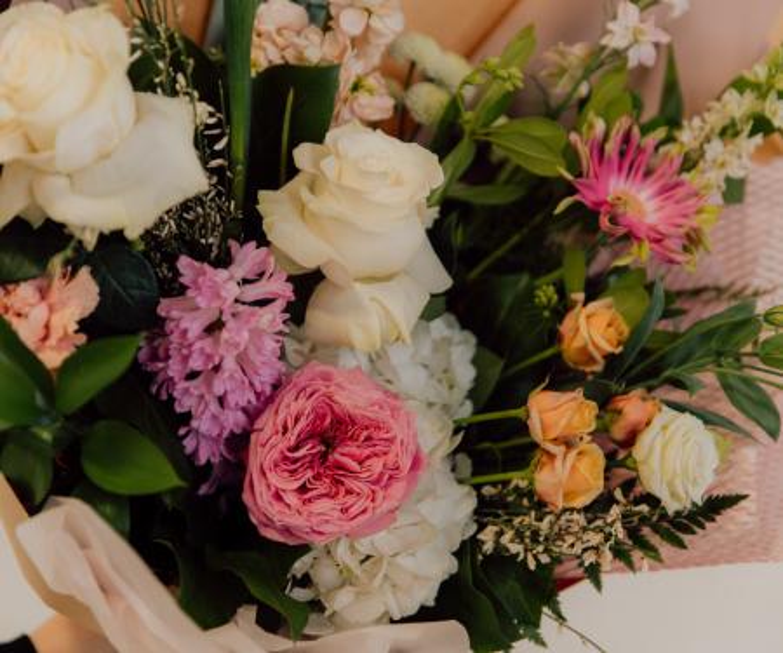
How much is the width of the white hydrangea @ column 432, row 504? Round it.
~6 inches
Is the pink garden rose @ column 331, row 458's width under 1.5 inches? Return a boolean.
False
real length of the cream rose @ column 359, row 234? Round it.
~4 inches
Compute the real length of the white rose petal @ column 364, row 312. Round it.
~2 inches
